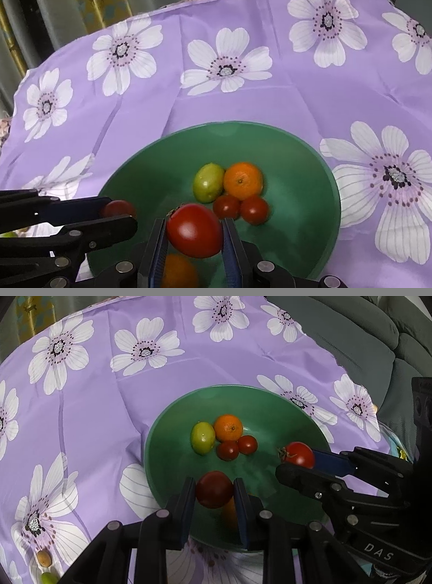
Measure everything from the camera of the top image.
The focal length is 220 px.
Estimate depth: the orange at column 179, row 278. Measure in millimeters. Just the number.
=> 160
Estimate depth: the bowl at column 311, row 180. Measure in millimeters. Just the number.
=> 173
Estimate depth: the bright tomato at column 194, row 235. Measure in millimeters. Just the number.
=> 103
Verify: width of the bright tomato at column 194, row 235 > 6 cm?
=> No
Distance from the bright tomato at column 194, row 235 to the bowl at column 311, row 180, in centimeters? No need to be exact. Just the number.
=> 12
